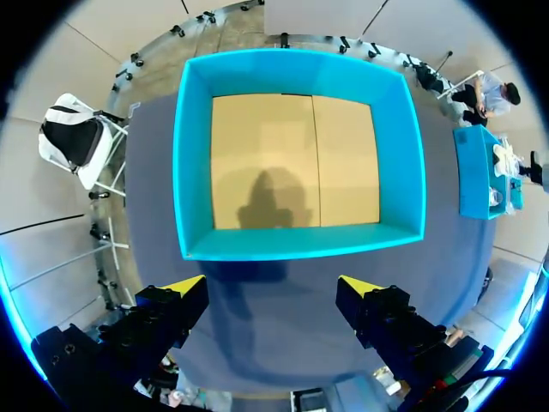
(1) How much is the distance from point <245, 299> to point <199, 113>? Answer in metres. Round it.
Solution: Approx. 0.38 m
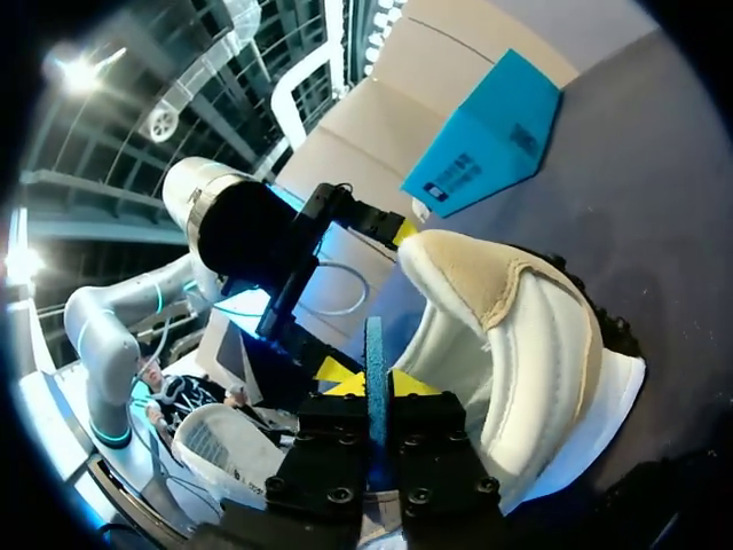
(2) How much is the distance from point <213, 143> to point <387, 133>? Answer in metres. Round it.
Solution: Approx. 4.50 m
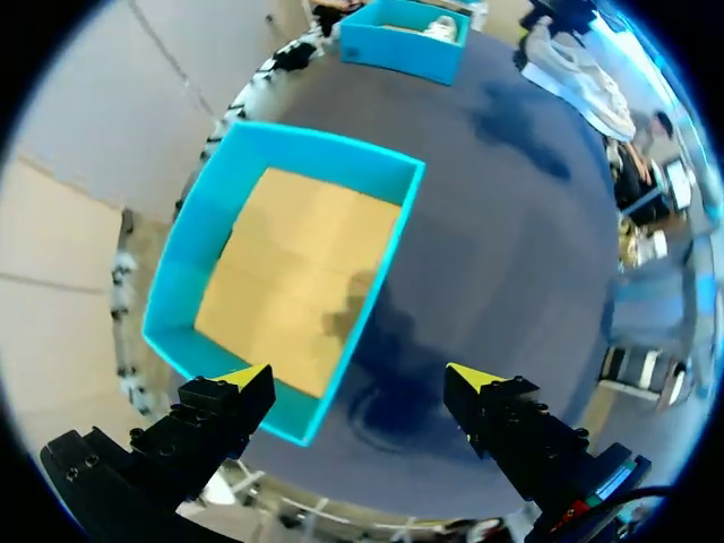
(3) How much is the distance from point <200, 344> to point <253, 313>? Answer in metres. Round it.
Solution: Approx. 0.12 m
